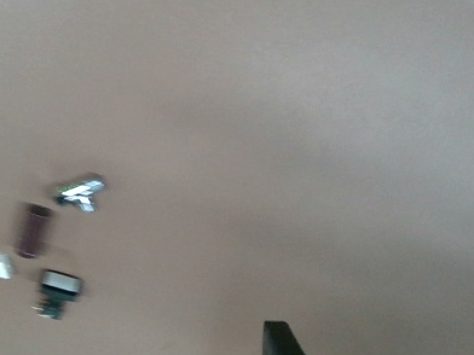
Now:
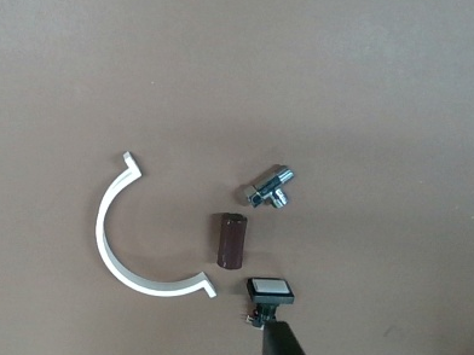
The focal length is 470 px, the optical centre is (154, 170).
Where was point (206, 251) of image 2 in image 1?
[10, 235]
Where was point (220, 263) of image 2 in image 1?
[19, 249]
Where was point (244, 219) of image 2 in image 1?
[49, 214]
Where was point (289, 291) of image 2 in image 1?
[76, 290]
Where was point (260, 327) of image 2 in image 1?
[46, 316]
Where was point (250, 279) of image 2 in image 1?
[45, 270]
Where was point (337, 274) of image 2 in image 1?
[129, 285]
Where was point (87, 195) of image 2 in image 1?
out of view
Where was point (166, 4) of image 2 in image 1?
out of view
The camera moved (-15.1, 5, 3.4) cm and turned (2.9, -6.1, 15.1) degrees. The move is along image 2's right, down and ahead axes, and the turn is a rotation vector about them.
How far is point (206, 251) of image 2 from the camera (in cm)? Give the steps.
In image 1: (10, 235)
Lens distortion: small
Corrected for the turn = (10, 235) rotated by (-2.9, 6.1, -15.1) degrees = (86, 286)
Disparity in x = 86 - 206 = -120 px
Pixels from centre = 86 - 154 = -68 px
Depth = (focal length * move right - pixels from centre * move ahead) / disparity = (470 * (-15.1) - (-68) * 3.4) / (-120) = (-7097 - (-231.2)) / (-120) = -6865.8 / (-120) = 57.2 cm
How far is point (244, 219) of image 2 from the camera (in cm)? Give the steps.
In image 1: (49, 214)
Lens distortion: small
Corrected for the turn = (49, 214) rotated by (-2.9, 6.1, -15.1) degrees = (117, 256)
Disparity in x = 117 - 244 = -127 px
Pixels from centre = 117 - 154 = -37 px
Depth = (focal length * move right - pixels from centre * move ahead) / disparity = (470 * (-15.1) - (-37) * 3.4) / (-127) = (-7097 - (-125.8)) / (-127) = -6971.2 / (-127) = 54.9 cm
